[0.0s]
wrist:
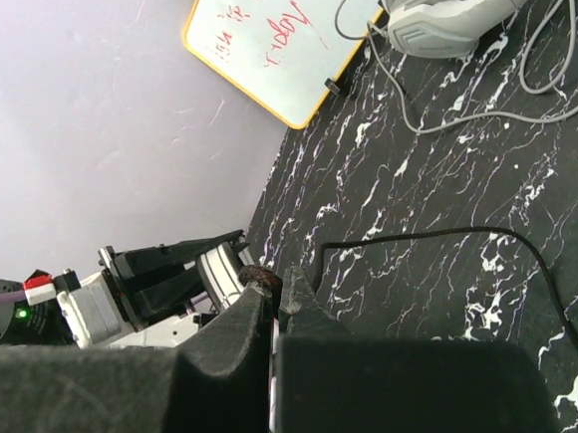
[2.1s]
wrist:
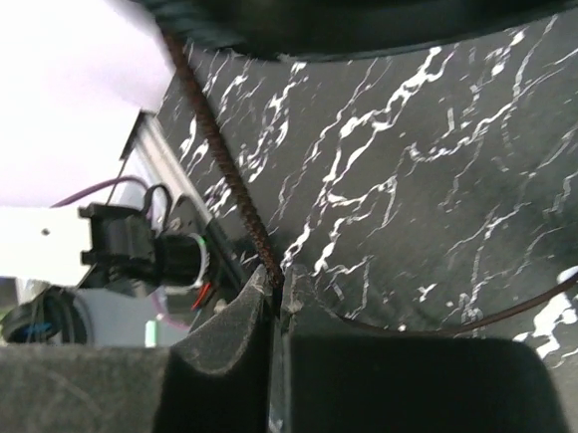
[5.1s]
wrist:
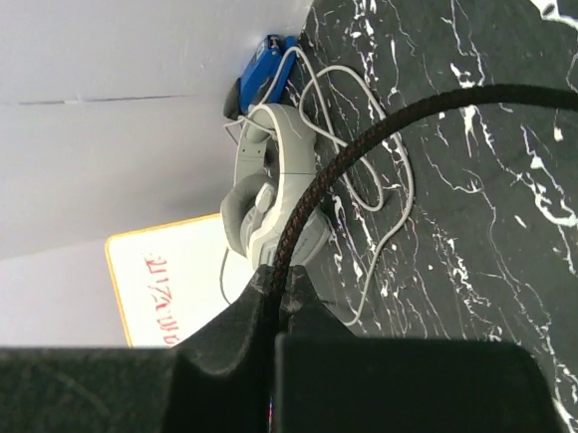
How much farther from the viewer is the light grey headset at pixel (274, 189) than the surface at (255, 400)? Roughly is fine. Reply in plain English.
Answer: The light grey headset at pixel (274, 189) is farther by 16 inches.
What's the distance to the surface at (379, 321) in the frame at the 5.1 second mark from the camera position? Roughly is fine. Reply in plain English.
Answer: It's 18 inches away.
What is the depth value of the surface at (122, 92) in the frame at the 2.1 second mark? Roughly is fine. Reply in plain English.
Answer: It's about 26 inches away.
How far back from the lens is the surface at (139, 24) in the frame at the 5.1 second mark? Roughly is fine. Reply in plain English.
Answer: Roughly 17 inches from the viewpoint.
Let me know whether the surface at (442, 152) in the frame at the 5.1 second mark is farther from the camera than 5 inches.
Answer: yes
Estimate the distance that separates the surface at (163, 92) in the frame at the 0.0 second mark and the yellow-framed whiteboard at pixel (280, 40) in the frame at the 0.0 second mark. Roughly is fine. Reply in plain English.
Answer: About 10 inches, straight-line.
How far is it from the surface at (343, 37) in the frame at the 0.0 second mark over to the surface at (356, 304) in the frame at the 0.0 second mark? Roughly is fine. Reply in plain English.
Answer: Best guess: 17 inches.
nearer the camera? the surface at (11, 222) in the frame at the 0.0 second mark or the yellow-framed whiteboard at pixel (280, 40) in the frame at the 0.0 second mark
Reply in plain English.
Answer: It looks like the yellow-framed whiteboard at pixel (280, 40) in the frame at the 0.0 second mark is nearer.
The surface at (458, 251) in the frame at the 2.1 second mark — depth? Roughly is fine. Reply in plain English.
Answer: It's about 12 inches away.
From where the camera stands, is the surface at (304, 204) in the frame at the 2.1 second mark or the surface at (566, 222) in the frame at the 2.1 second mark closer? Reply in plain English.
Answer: Closer: the surface at (566, 222) in the frame at the 2.1 second mark
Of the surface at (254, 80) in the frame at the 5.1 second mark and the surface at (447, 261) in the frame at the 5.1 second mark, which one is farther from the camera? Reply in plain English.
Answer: The surface at (254, 80) in the frame at the 5.1 second mark, by depth.
